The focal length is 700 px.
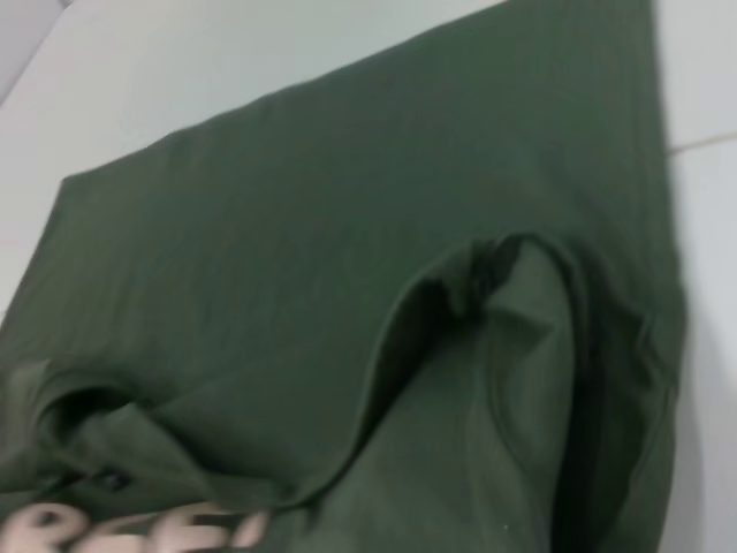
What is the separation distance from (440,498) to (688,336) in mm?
116

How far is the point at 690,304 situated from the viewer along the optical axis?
0.279m

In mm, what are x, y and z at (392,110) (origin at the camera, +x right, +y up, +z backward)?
(11, 112, -465)

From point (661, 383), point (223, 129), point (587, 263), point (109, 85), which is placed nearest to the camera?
point (661, 383)

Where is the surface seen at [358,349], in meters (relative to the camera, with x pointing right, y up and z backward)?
(-0.009, -0.036, -0.355)

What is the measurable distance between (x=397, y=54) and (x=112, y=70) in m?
0.427

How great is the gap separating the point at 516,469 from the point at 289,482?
11.7 centimetres

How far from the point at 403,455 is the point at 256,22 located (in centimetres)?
49.8

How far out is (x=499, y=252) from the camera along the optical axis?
336 mm

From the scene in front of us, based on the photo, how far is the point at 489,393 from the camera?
0.978 ft

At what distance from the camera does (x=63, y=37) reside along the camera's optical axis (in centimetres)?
94.9

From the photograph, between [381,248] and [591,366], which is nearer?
[591,366]

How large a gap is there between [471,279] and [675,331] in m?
0.097

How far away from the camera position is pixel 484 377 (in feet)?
1.001

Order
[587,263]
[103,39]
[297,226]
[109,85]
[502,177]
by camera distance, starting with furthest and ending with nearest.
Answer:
[103,39] > [109,85] > [297,226] > [502,177] > [587,263]

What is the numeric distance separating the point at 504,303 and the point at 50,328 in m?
0.368

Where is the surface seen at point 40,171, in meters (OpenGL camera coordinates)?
(-0.344, 0.111, -0.723)

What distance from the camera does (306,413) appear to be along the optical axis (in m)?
0.349

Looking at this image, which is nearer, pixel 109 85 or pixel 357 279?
pixel 357 279

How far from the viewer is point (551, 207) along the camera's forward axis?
34.5cm

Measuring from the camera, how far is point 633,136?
0.345m

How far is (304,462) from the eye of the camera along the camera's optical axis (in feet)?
1.096

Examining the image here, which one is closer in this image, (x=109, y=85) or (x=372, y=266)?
(x=372, y=266)
